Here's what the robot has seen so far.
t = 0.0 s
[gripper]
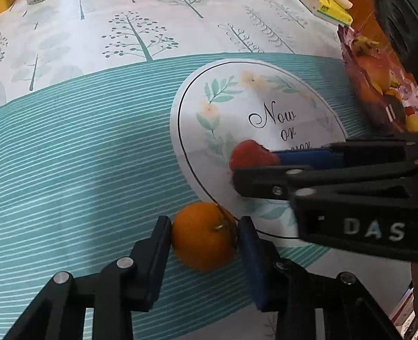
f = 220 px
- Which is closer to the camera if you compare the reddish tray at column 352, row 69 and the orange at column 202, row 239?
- The orange
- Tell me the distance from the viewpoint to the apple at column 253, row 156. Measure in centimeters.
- 13.7 cm
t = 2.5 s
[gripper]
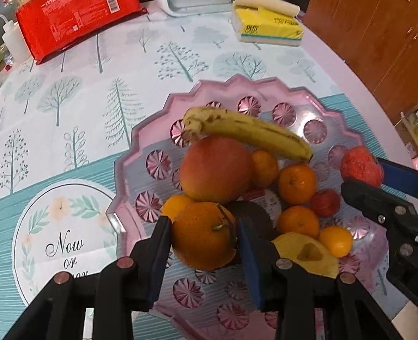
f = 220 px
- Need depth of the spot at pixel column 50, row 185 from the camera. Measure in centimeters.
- 23.2 cm
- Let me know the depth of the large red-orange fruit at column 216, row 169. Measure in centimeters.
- 17.8 cm
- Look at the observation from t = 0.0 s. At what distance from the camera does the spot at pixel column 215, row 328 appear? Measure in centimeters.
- 11.5 cm
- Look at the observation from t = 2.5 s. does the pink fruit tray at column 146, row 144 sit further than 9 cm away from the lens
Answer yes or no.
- Yes
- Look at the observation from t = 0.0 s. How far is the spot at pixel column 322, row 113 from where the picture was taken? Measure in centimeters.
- 22.3 cm
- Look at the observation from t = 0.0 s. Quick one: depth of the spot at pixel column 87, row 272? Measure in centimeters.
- 11.1 cm
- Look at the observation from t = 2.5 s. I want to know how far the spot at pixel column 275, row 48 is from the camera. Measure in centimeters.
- 37.2 cm
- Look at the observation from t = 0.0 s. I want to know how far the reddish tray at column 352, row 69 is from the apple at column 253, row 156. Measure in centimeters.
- 19.2 cm
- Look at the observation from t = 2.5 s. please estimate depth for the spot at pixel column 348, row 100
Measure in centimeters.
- 32.6 cm
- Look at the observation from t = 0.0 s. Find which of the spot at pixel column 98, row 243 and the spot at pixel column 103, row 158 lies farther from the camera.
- The spot at pixel column 103, row 158
